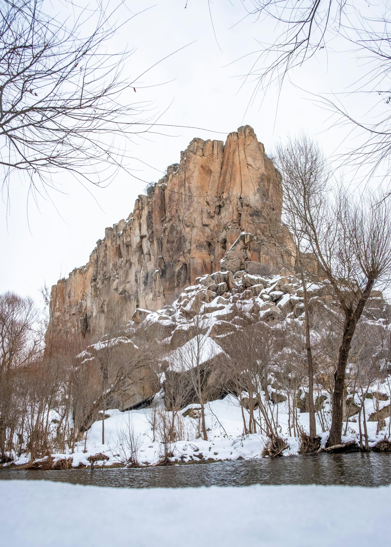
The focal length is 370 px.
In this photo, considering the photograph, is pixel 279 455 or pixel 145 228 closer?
pixel 279 455

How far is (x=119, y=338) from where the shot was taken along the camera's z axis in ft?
85.4

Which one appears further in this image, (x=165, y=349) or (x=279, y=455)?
(x=165, y=349)

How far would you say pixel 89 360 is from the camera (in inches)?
939

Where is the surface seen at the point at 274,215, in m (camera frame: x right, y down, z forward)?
(2.58, -1.89, 12.18)

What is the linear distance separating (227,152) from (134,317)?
23262 mm

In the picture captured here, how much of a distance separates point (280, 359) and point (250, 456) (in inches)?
330

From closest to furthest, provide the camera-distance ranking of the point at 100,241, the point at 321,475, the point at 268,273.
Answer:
the point at 321,475 < the point at 268,273 < the point at 100,241

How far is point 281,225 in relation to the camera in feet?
37.8

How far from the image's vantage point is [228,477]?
5031 millimetres

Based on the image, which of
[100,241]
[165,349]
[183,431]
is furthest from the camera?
[100,241]

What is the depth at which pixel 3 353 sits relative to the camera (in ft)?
67.8

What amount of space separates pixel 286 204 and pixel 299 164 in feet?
4.22

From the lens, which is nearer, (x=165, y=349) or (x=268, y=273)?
(x=165, y=349)

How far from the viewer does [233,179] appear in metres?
43.1

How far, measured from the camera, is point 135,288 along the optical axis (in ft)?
167

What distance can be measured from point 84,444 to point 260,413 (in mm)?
8830

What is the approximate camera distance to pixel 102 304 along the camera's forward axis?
2269 inches

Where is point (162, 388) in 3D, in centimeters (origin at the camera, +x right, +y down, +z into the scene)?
(-211, 737, 2403)

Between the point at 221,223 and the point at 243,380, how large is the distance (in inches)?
1099

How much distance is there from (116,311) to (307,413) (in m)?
26.3

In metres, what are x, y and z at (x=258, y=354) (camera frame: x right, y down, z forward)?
(2.66, 3.40, 15.73)

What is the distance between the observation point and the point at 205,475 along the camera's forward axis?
5484mm
